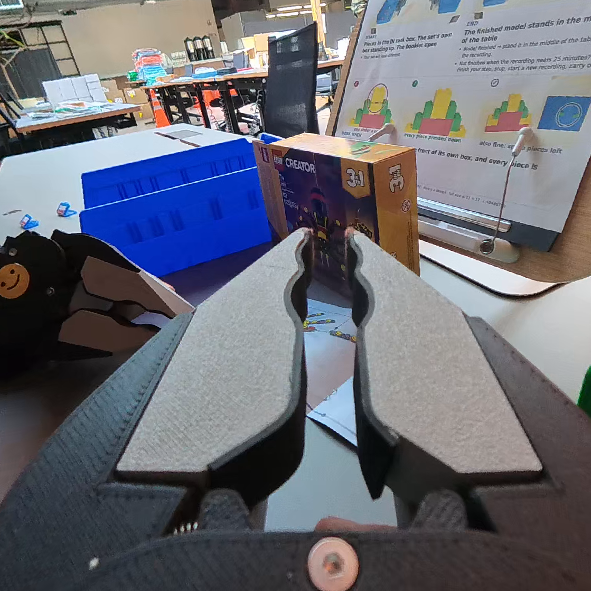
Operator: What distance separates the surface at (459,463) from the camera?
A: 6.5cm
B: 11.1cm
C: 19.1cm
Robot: A
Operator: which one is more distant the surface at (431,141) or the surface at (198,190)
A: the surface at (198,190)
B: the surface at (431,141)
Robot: A
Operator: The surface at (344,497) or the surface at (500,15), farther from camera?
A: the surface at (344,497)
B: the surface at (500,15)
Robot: B
